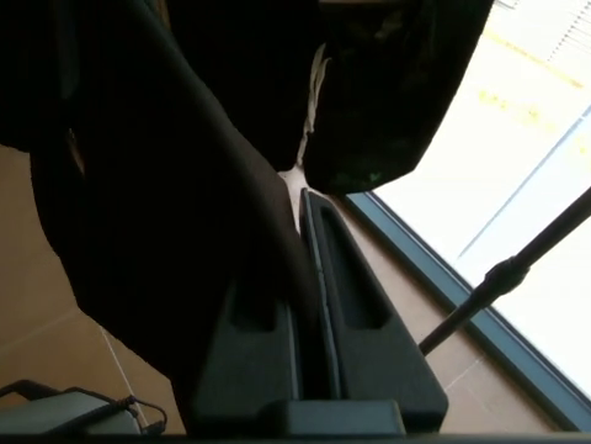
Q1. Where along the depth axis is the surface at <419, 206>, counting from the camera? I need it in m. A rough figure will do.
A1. about 1.7 m

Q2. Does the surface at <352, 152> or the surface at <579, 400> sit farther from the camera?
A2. the surface at <579, 400>

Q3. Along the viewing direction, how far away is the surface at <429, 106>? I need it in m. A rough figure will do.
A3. about 0.6 m

